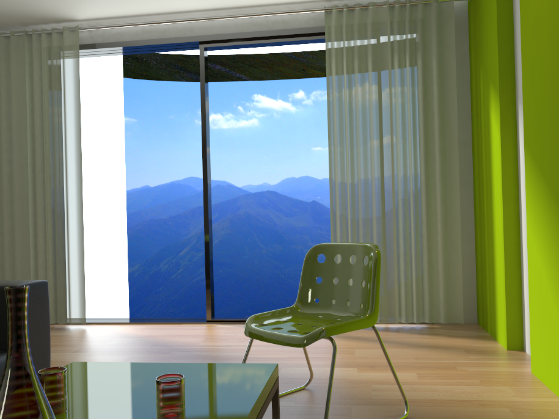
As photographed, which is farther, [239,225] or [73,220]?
[239,225]

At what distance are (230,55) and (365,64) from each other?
23.1 ft

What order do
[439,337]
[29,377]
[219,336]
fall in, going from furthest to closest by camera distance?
[219,336] → [439,337] → [29,377]

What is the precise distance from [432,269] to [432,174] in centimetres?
76

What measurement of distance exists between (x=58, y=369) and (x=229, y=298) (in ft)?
30.7

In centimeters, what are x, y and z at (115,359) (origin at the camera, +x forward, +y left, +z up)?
(352, 107, -97)

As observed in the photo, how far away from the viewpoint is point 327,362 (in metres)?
3.28

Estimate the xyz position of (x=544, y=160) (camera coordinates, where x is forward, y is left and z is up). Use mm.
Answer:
(2640, -1301, 241)

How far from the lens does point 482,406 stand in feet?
8.01

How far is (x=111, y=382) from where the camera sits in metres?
1.81

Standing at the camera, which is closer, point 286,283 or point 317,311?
point 317,311

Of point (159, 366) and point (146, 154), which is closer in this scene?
point (159, 366)

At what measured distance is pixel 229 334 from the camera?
165 inches

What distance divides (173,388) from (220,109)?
9857 mm

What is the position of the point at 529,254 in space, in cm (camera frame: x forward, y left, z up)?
(292, -136, -24)

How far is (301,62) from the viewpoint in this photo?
426 inches

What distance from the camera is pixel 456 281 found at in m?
4.22

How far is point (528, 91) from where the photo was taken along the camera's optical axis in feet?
9.42

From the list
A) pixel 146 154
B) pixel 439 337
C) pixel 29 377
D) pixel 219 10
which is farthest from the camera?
pixel 146 154

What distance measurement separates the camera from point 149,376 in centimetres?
187

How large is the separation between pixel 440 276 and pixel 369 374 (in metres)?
1.50

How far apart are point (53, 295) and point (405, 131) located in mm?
3300

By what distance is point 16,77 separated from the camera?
189 inches
